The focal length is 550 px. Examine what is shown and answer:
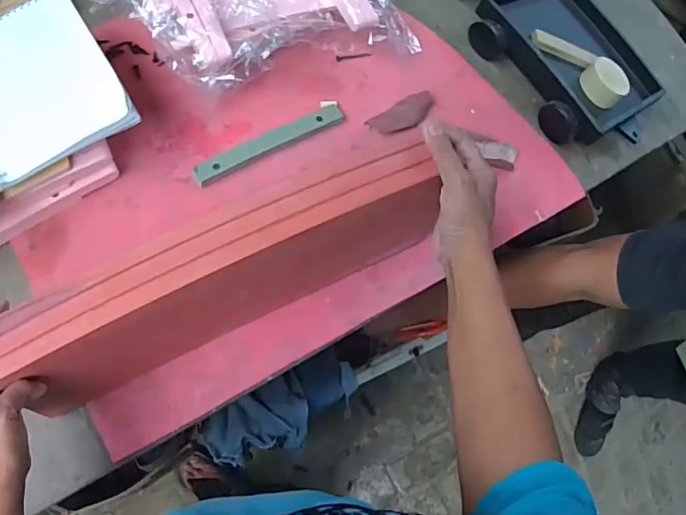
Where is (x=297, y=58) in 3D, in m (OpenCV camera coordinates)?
(-0.044, -0.239, 0.618)

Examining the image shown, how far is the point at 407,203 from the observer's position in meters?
0.519

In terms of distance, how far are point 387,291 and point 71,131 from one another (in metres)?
0.344

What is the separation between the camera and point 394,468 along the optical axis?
3.951ft

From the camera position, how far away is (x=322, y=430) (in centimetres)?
116.5

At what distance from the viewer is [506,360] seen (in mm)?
381

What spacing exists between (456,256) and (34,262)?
0.399 m

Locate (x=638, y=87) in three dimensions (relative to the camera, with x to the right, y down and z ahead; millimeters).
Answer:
(433, -263, 678)

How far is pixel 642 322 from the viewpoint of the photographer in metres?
1.474

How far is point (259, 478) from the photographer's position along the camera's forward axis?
3.637 ft

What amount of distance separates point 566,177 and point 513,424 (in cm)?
40.4

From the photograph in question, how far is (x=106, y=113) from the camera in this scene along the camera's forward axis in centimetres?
44.6

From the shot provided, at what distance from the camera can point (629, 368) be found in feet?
4.138

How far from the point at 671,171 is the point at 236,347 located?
1694mm

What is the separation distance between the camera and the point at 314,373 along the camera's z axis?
753mm

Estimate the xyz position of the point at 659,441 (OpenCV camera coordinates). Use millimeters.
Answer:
(1010, 489, 1408)
